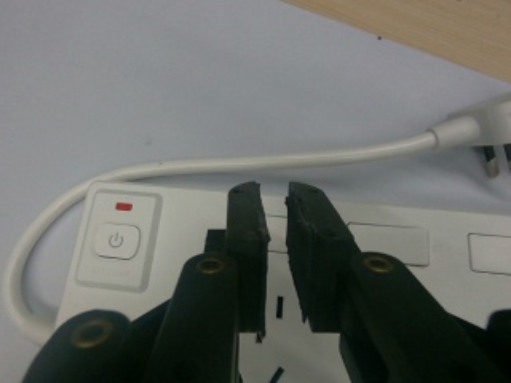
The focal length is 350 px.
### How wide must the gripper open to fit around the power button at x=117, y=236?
My estimate is 1.2 cm.

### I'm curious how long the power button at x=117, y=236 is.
1.8 cm, roughly.

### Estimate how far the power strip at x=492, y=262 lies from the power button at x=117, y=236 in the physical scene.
13.9 cm or so.

